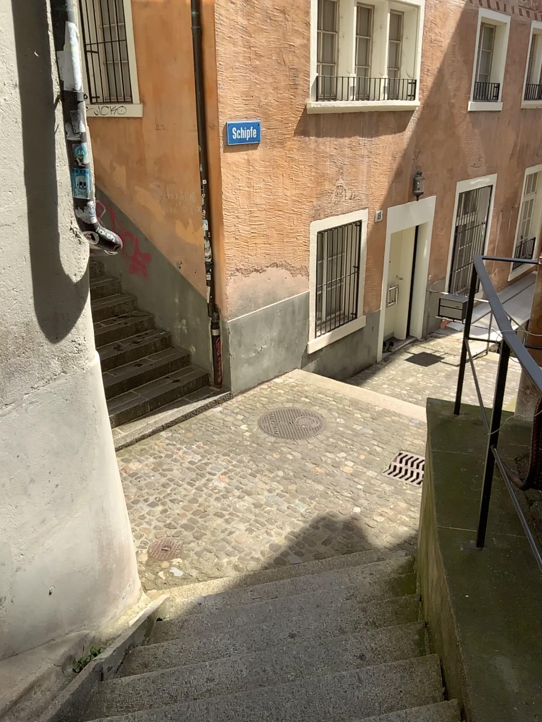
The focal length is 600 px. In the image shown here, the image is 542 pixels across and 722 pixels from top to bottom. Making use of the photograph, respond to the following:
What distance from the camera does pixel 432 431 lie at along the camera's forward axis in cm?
326

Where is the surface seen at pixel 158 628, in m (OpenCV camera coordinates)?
(-0.60, 1.43, 3.18)

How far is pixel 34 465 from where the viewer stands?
236 cm

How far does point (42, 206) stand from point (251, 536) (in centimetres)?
334

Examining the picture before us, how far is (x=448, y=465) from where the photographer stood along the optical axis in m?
2.93

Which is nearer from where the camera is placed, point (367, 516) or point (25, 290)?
point (25, 290)

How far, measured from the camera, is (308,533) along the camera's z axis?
4758mm

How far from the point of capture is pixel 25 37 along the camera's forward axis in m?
1.93

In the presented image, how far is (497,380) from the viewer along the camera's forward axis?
2.29 meters

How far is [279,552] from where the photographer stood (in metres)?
4.40

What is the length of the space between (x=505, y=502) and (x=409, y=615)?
0.72m

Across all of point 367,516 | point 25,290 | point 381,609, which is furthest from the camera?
point 367,516

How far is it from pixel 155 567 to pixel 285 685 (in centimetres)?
210

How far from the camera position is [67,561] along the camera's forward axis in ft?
8.59

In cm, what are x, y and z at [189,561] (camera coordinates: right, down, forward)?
(-59, 145, 431)

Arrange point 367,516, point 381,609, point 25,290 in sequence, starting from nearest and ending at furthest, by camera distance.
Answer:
point 25,290 → point 381,609 → point 367,516

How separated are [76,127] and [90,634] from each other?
224cm

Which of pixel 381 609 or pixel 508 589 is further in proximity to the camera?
pixel 381 609

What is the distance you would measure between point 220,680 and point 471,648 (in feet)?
3.54

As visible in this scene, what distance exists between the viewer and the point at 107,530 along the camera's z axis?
2.87 m

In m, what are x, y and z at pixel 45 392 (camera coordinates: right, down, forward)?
(-0.89, 0.13, 2.35)

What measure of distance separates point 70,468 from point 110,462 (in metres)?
0.33

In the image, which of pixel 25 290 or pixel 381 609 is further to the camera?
pixel 381 609
